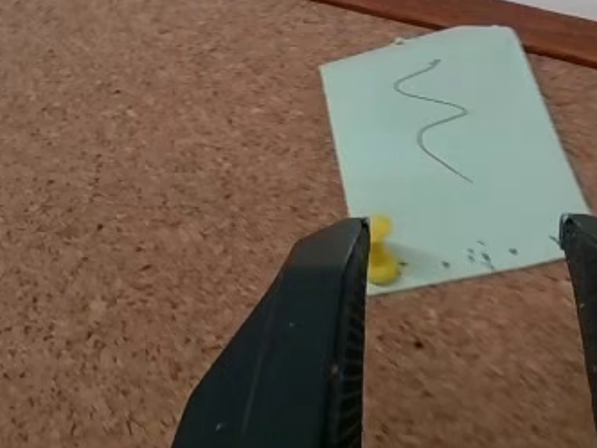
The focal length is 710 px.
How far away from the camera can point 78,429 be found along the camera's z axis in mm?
130

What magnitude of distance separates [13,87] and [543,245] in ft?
0.451

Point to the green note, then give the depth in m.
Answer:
(450, 157), 0.160 m

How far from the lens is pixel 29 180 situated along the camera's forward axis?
0.167 meters

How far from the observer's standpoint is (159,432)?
127 millimetres

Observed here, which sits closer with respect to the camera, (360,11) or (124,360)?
(124,360)

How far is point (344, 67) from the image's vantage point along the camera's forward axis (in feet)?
0.600

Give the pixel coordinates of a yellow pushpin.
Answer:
[378,252]

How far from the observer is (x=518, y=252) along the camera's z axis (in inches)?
5.61

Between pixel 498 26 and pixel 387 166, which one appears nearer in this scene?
pixel 387 166

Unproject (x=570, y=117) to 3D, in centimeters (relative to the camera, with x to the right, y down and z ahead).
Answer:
(6.7, -2.6, 16.6)

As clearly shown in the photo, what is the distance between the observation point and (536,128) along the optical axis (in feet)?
0.536

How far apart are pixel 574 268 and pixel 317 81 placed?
0.337ft

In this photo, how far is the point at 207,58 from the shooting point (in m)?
0.190

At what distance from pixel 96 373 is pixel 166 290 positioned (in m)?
0.020

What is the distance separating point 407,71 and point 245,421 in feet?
0.433

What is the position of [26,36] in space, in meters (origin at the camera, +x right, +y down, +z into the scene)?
(-0.074, -0.052, 0.202)

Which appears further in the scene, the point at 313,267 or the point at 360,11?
the point at 360,11

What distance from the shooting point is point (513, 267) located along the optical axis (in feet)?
0.461
